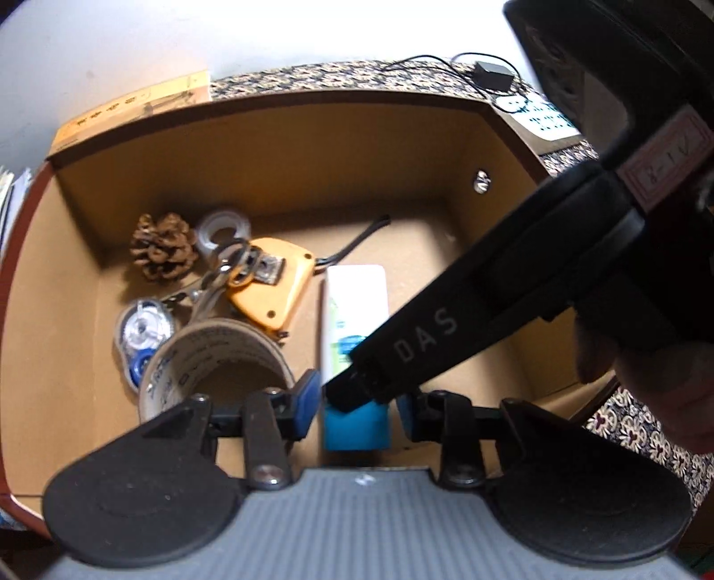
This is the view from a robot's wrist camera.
camera to the box @ 277,147 distance pls
Answer: 199 mm
camera to the spot at 299,368 distance pls
Answer: 196 mm
camera to the spot at 347,261 distance pls
Answer: 243 mm
camera to the spot at 578,273 distance pls
Answer: 50 mm
camera to the spot at 163,297 distance pls
Answer: 196 mm
